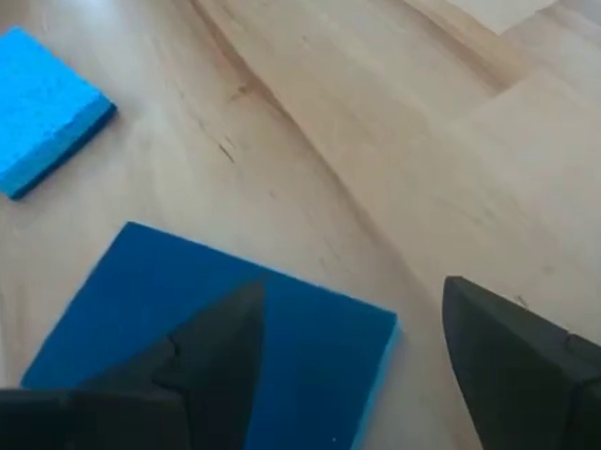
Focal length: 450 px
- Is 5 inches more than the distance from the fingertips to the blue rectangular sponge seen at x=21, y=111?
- no
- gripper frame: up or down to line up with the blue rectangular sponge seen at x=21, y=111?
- up
